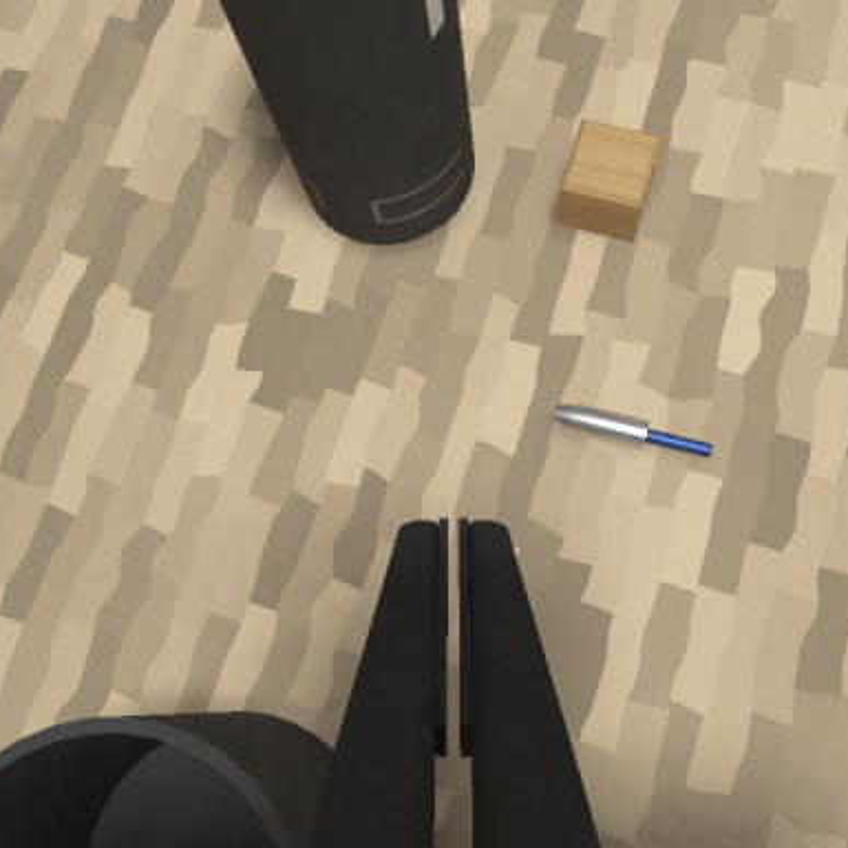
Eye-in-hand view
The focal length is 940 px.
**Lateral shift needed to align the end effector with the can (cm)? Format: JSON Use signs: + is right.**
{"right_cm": -2.0}

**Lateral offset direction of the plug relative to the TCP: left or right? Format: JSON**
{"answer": "right"}

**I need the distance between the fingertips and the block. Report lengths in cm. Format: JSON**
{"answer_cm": 18.7}

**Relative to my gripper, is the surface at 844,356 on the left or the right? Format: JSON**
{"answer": "right"}

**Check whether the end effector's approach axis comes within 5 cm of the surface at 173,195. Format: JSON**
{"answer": false}

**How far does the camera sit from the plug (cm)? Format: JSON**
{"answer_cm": 25.4}

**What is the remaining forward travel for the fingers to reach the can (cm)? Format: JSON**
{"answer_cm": 14.7}

